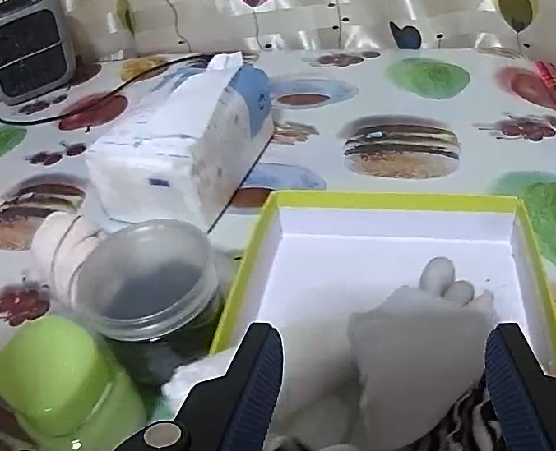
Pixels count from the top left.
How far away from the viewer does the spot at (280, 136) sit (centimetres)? Approximately 42.5 centimetres.
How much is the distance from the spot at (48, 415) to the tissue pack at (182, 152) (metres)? Looks like 0.172 metres.
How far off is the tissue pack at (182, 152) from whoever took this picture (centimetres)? 29.6 centimetres, roughly.
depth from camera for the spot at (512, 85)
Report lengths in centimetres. 44.9 centimetres from the camera.
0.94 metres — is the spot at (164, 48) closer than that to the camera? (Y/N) Y
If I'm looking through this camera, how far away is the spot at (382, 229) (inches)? Looks like 11.7 inches.
